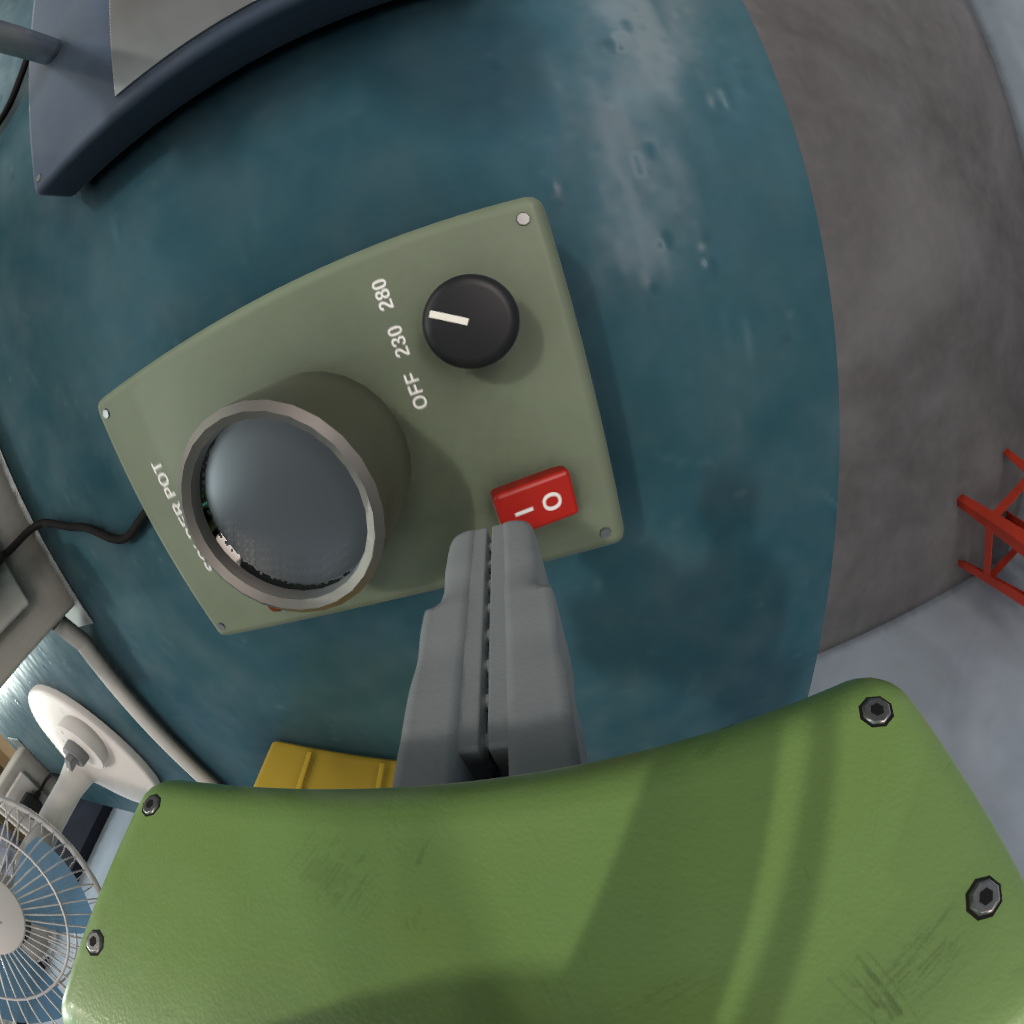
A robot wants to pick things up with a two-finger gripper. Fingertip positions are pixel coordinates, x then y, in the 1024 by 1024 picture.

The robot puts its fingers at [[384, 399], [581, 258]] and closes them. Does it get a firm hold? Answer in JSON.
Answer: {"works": false, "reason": "blocked"}

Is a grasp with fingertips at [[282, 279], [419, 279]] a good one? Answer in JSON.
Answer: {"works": false, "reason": "misses"}

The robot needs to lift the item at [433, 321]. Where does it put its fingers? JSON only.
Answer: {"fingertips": [[425, 258], [519, 383]]}

